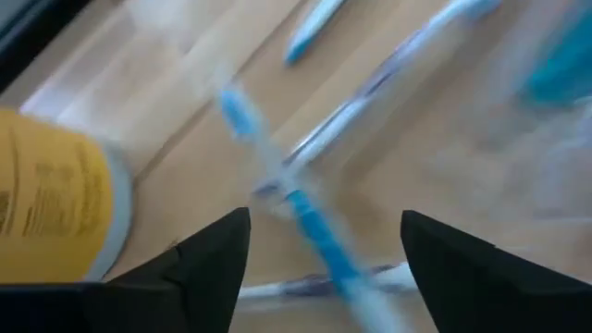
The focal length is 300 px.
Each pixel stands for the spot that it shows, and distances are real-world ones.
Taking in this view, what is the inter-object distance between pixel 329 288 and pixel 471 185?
0.088 metres

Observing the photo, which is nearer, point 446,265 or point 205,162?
point 446,265

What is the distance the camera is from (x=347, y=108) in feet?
0.545

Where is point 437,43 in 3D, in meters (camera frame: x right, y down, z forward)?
(0.074, -0.066, 0.157)

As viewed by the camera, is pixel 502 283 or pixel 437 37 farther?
pixel 437 37

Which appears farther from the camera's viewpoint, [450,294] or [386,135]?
[386,135]

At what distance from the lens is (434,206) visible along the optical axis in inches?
5.86

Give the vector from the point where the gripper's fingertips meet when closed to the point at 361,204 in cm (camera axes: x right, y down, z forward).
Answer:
(2.3, 0.0, 4.8)

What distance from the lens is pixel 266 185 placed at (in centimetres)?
17.3

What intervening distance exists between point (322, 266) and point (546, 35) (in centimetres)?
16.0

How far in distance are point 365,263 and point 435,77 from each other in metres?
0.103

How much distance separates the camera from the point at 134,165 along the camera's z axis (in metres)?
0.195

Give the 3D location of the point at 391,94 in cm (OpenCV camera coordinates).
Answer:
(5.0, -4.0, 16.2)

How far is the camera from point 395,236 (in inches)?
5.97

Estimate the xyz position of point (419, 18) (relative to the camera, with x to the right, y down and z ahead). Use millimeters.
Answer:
(67, -82, 163)

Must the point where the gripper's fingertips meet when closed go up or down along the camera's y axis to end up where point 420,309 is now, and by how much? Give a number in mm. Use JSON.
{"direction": "down", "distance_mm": 49}

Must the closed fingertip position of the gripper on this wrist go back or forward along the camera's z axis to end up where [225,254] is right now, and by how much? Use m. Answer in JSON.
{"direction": "back", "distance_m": 0.028}

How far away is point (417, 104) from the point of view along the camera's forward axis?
15.7cm

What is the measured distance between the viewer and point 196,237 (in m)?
0.082

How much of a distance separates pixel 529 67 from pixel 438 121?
0.049 metres

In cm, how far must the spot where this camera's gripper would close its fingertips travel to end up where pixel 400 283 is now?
6.6

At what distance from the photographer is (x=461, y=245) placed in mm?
76

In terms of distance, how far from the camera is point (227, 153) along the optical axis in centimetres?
18.2

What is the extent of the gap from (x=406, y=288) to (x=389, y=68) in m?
0.114

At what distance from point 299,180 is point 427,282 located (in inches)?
3.64
